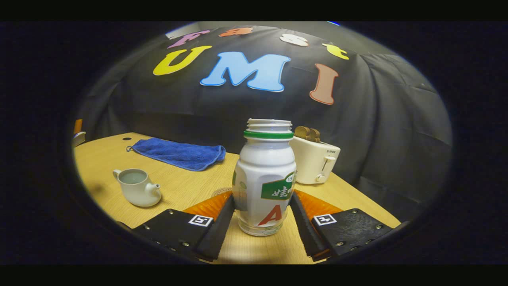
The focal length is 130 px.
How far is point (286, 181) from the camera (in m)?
0.10
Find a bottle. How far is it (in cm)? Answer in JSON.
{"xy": [265, 169], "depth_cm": 9.8}
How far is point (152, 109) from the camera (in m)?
0.53
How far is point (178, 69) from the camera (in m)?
0.46
